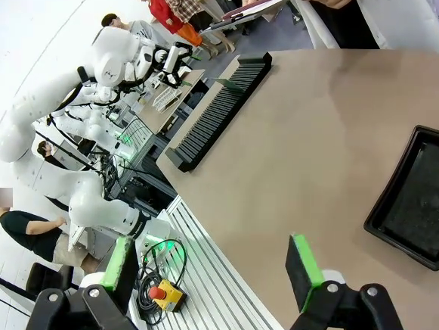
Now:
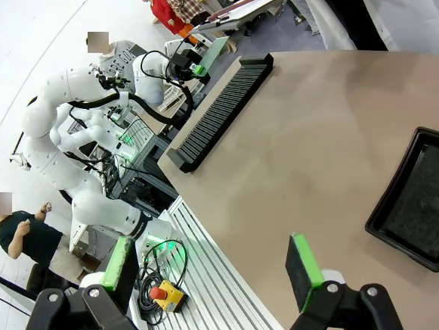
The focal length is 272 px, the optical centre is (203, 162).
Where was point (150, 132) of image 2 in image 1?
[149, 131]
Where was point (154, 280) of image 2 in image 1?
[153, 280]
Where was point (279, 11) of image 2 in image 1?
[276, 11]
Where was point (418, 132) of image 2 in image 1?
[417, 131]
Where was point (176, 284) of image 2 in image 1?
[175, 284]
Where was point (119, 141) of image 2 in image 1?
[118, 141]
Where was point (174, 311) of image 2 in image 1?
[174, 311]
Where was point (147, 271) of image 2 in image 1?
[146, 271]
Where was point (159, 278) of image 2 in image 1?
[158, 278]
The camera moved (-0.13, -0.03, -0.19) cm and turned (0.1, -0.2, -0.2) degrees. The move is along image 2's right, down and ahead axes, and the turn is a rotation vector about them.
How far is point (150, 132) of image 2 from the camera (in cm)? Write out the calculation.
Same point in image 1: (149, 131)
Lens distortion: small
Corrected for the turn = (149, 131) rotated by (-0.1, 0.2, 0.2) degrees = (150, 131)
Parallax in y = 131 - 132 = -1 px, too small to triangulate
Estimated depth ≈ 207.2 cm
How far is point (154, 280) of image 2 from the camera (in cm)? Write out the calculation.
Same point in image 1: (153, 280)
Lens distortion: too large to triangulate
Estimated depth ≈ 91.7 cm
